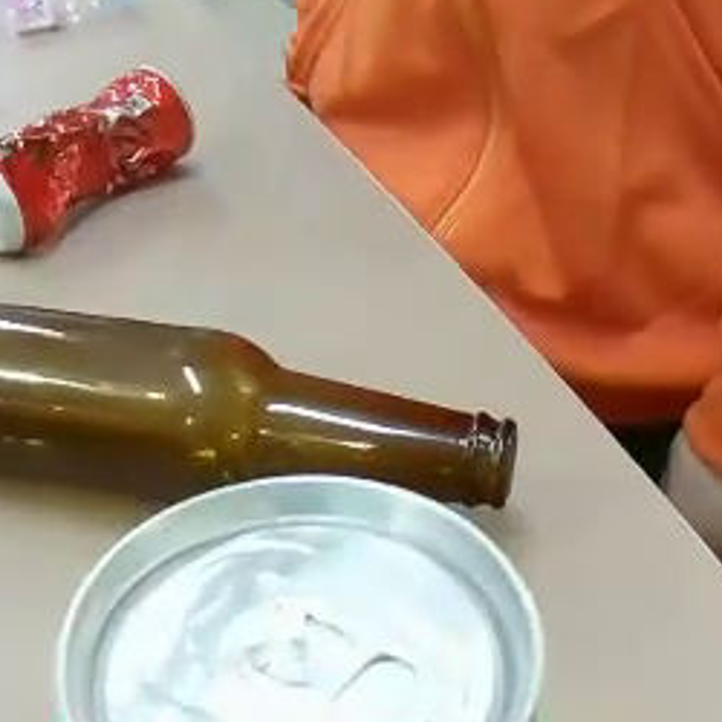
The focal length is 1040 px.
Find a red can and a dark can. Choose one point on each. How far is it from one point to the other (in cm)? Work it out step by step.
Red can: at (67, 160), depth: about 46.2 cm
Dark can: at (298, 685), depth: about 10.4 cm
Gap in the image plane: about 18.7 cm
Depth gap = 46.2 - 10.4 = 35.8 cm
Total distance = sqrt(gap in the image plane^2 + depth gap^2) = sqrt(18.7^2 + 35.8^2) = 40.4 cm
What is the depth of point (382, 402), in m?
0.297
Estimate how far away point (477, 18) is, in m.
0.483
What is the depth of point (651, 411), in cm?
55.5
